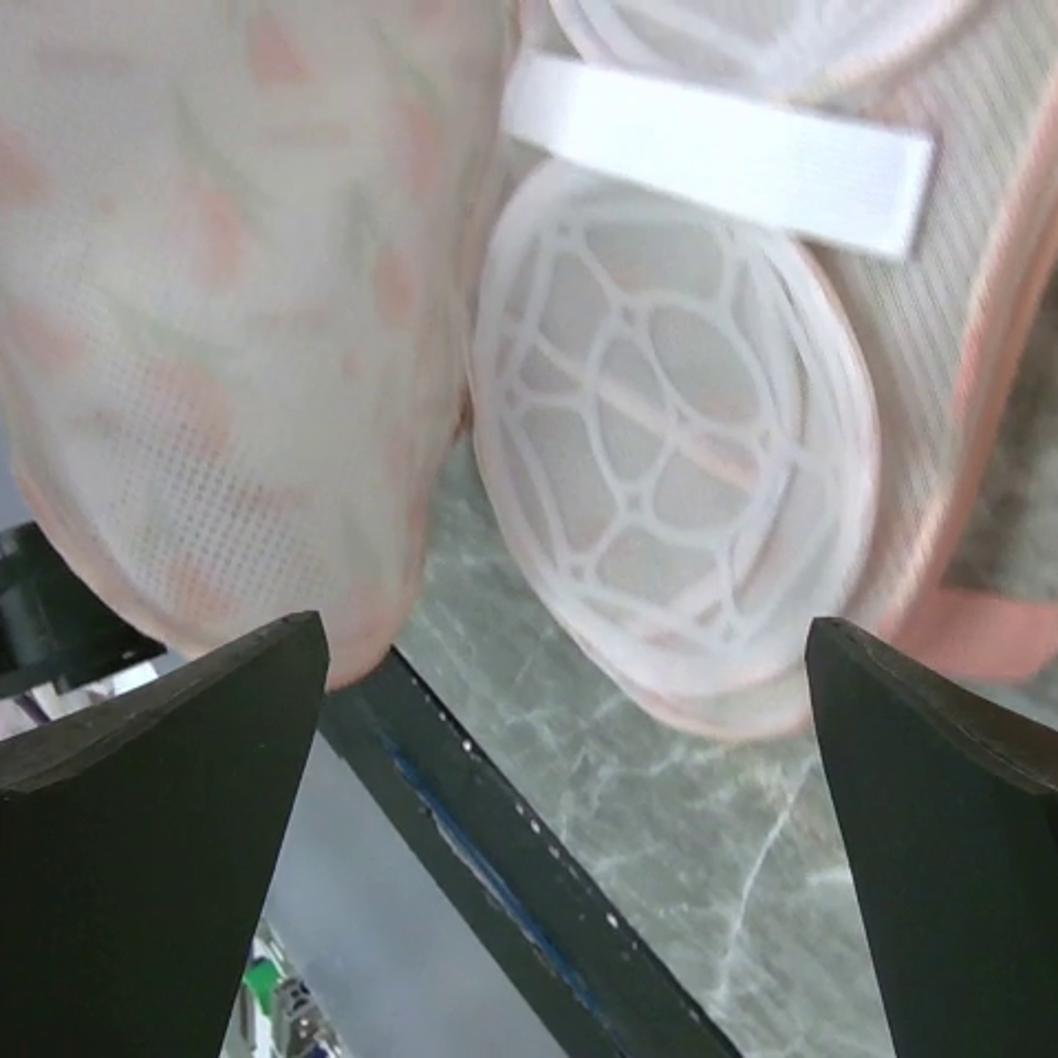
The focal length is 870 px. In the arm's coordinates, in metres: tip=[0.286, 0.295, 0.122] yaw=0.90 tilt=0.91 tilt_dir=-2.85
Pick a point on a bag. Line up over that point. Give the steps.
Bag: pixel (774, 263)
Going straight down, the gripper lands at: (839, 504)
Error right in the picture ≈ -0.024 m
Error up in the picture ≈ 0.053 m
Picture right, in the arm's axes = (cos(yaw), sin(yaw)) = (cos(0.90), sin(0.90)) = (0.622, 0.783)
Picture up, in the arm's axes = (-sin(yaw), cos(yaw)) = (-0.783, 0.622)
Move = error right × picture right + error up × picture up = -0.024 × (0.622, 0.783) + 0.053 × (-0.783, 0.622) = (-0.056, 0.014) m
Target = tip + move = (0.286, 0.295) + (-0.056, 0.014) = (0.230, 0.309) m
Length of the move = √((-0.056)² + 0.014²) = 0.058 m
Lined up already (within 0.02 m)? 0.058 ≥ 0.02, so no
